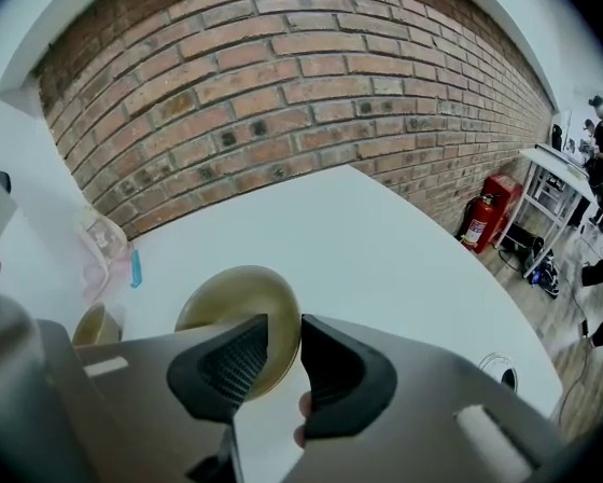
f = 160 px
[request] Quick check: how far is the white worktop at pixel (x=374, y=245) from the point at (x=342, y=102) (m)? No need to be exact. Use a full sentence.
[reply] Measured in 3D, the distance from the white worktop at pixel (x=374, y=245) to the point at (x=342, y=102) is 0.37 meters.
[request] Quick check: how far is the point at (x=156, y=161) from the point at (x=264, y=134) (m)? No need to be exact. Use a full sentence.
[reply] Measured in 3D, the distance from the point at (x=156, y=161) to the point at (x=264, y=134) is 0.28 meters.
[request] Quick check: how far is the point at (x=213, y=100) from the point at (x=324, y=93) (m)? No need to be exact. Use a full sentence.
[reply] Measured in 3D, the distance from the point at (x=213, y=100) to the point at (x=324, y=93) is 0.26 meters.
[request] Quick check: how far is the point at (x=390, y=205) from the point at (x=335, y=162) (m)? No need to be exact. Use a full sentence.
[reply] Measured in 3D, the distance from the point at (x=390, y=205) to the point at (x=335, y=162) is 0.23 meters.
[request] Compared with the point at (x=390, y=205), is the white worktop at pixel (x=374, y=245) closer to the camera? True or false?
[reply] True.
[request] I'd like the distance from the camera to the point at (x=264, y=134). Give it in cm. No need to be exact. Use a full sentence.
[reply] The point at (x=264, y=134) sits 34 centimeters from the camera.
